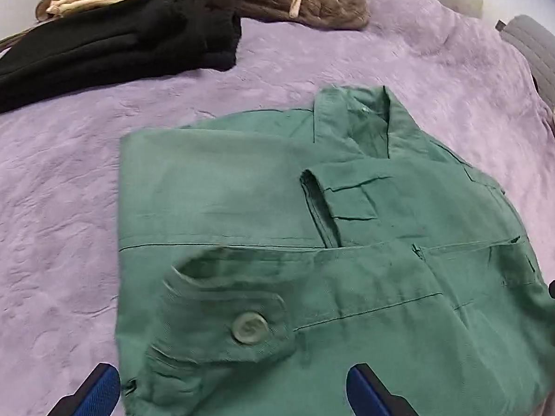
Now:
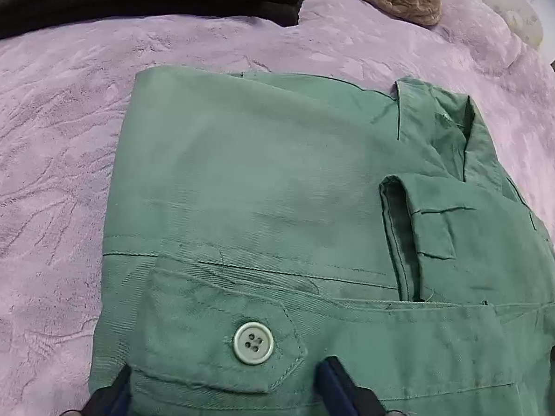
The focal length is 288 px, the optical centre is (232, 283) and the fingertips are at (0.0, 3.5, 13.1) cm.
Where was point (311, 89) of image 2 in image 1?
[240, 123]
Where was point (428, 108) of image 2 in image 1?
[341, 109]
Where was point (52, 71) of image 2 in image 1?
[58, 140]
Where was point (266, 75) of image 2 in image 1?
[208, 120]
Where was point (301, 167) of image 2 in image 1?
[235, 178]
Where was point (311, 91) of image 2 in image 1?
[240, 125]
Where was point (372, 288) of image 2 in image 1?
[300, 248]
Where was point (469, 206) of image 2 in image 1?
[384, 176]
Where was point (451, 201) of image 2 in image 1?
[366, 176]
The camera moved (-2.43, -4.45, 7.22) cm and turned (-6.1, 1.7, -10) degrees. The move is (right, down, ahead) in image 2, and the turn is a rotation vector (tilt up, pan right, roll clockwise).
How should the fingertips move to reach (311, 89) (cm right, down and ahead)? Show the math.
Same point in image 1: (240, 123)
Lens distortion: too large to triangulate
Depth ~ 16.0 cm
Right of the camera ~ 5.4 cm
Down from the camera ~ -13.4 cm
Offset = (right, down, depth) - fingertips = (5.4, -13.4, 16.0) - (0.0, 3.5, 13.1) = (5.4, -16.9, 2.9) cm
Would closing now pinch that exact spot? no
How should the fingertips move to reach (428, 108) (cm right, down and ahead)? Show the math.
Same point in image 1: (341, 109)
Lens distortion: too large to triangulate
Depth ~ 18.1 cm
Right of the camera ~ 18.0 cm
Down from the camera ~ -16.0 cm
Offset = (right, down, depth) - fingertips = (18.0, -16.0, 18.1) - (0.0, 3.5, 13.1) = (18.0, -19.5, 5.0) cm
Would closing now pinch that exact spot? no
